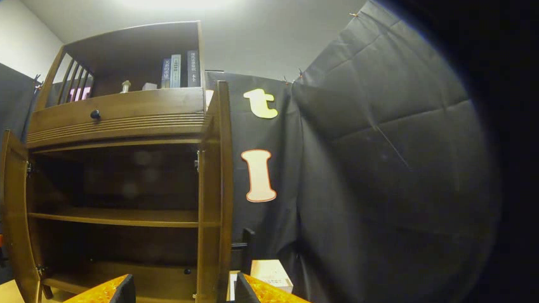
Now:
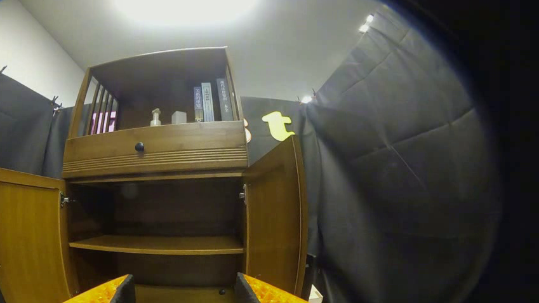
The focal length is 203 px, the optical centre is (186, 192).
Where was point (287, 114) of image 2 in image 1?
[270, 91]
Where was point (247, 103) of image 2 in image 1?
[230, 79]
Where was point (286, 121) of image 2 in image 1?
[269, 99]
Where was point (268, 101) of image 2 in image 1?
[252, 79]
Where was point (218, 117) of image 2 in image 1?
[184, 87]
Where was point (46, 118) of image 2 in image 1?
[27, 96]
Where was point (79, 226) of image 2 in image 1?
[43, 197]
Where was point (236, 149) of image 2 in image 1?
[193, 115]
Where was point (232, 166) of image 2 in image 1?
[186, 132]
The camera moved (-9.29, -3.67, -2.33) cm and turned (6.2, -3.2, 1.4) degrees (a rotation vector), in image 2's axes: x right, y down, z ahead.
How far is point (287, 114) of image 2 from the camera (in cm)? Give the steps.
Match in image 1: (270, 91)
Lens distortion: too large to triangulate
Depth by eye ≈ 128.3 cm
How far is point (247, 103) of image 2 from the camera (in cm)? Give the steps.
Match in image 1: (230, 79)
Lens distortion: too large to triangulate
Depth by eye ≈ 136.6 cm
